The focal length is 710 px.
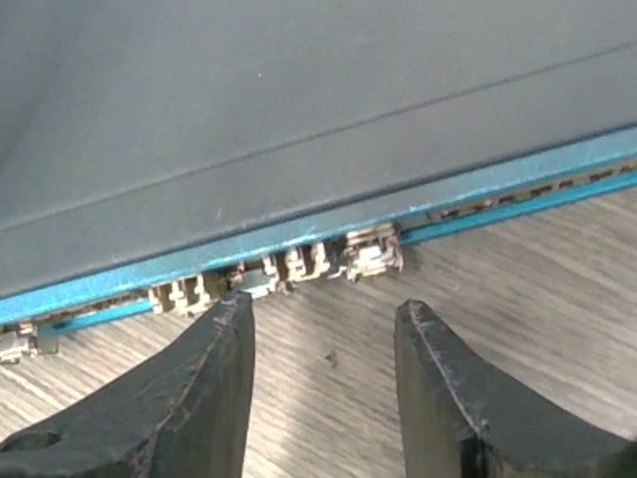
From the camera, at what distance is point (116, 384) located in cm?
9.7

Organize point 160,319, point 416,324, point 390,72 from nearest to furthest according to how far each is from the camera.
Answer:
point 416,324, point 390,72, point 160,319

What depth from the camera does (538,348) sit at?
0.551ft

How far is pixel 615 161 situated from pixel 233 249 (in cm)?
7.8

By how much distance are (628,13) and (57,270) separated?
0.432 feet

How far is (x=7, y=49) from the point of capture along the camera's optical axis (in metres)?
0.173

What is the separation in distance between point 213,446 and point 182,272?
0.055m

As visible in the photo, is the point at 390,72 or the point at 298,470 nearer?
the point at 390,72

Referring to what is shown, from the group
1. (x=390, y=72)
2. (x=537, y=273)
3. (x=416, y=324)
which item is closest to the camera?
(x=416, y=324)

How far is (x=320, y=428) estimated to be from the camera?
0.178m

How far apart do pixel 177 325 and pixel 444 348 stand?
10.2 cm

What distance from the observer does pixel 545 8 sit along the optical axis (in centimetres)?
14.1

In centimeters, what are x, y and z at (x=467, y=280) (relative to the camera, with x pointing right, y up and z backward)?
(3.7, -1.0, -17.5)

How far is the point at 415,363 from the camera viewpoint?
0.110 m

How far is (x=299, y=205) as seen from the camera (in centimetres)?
14.6

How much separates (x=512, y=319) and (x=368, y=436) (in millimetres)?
46

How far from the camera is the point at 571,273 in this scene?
16.9cm

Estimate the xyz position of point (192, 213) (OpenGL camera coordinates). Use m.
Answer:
(-0.027, 0.005, -0.152)

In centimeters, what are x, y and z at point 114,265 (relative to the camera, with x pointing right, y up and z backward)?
(-4.4, -0.6, -15.4)

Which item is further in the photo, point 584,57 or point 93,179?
point 93,179

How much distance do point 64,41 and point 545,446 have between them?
0.481ft

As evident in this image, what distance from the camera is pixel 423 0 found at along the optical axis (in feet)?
0.487

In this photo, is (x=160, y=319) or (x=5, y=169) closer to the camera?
(x=5, y=169)
